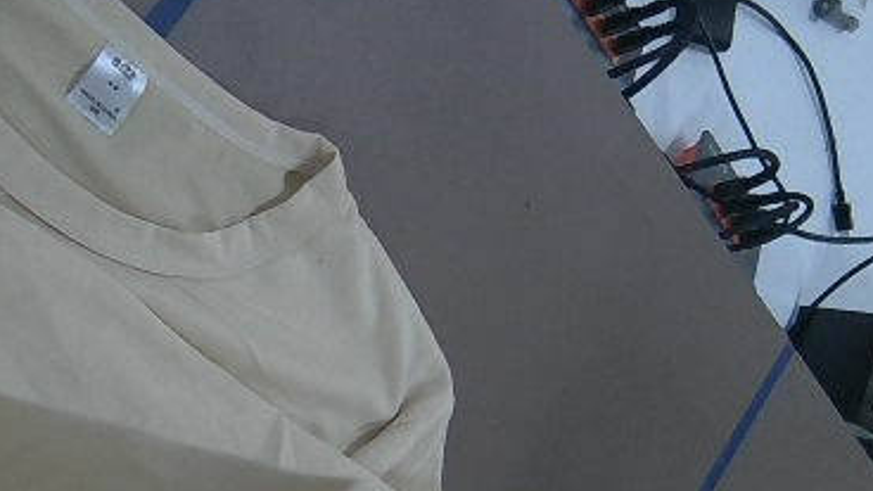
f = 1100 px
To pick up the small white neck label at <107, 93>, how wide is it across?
It measures about 2.0 centimeters.
